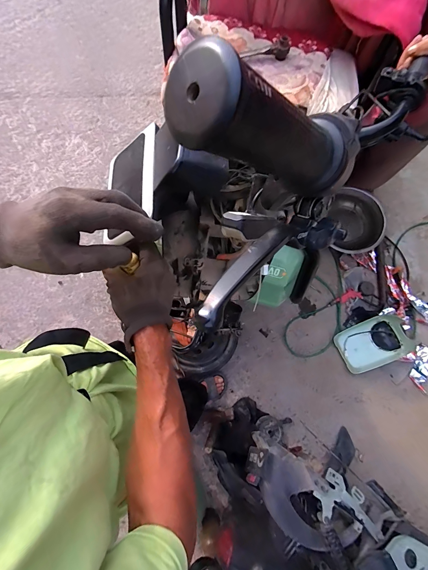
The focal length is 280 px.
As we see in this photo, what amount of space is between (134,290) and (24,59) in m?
2.33

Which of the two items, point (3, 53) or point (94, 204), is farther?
point (3, 53)

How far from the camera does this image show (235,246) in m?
0.50

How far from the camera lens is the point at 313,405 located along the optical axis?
1285mm

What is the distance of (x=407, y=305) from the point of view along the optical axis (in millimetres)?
1356

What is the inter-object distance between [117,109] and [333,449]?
2.15 metres

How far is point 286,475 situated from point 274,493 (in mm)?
82

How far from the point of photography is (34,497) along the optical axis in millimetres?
206

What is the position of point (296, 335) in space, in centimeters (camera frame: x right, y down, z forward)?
(40.3, 24.6, 134.7)

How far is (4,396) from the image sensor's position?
234mm

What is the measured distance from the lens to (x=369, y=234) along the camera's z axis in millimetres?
1424

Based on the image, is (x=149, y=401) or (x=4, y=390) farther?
(x=149, y=401)

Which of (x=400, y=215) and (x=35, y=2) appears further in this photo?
(x=35, y=2)

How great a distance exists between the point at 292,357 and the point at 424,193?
1137 mm

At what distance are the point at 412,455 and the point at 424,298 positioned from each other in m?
0.72

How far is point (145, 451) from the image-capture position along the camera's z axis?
0.32 meters

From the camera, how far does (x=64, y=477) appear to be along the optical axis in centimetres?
23.5

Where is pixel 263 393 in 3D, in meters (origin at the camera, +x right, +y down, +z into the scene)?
(0.227, 0.503, 1.284)

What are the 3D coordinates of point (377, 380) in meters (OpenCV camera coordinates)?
(0.772, 0.449, 1.303)

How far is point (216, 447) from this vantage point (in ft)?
3.90

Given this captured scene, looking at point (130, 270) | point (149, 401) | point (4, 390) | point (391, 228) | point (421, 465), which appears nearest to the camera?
point (4, 390)

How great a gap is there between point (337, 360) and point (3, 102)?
2384mm

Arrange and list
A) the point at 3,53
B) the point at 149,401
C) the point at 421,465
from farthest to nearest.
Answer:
the point at 3,53, the point at 421,465, the point at 149,401
